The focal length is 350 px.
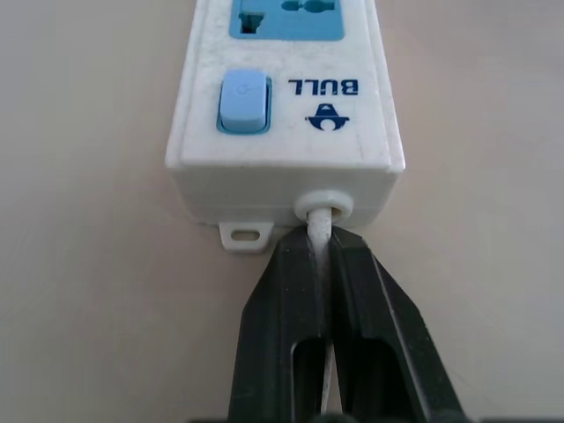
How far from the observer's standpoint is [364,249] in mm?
80

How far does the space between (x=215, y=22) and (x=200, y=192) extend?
5.5 cm

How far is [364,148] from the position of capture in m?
0.084

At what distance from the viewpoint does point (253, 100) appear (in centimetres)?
8.5

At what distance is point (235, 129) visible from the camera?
85mm

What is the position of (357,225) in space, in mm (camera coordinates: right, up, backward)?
(23, -4, -106)

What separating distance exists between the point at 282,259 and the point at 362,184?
2.8cm

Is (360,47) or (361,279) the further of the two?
(360,47)

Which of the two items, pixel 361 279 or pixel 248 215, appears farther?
pixel 248 215

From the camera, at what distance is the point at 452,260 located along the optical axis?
4.29 inches

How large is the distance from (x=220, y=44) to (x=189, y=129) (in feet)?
0.108

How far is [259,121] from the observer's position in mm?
83

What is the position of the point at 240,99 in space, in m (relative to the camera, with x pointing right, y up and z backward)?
(-0.010, 0.028, -0.086)

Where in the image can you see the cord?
[318,230]

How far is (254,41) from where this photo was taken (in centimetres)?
10.1

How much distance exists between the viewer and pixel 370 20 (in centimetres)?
10.6
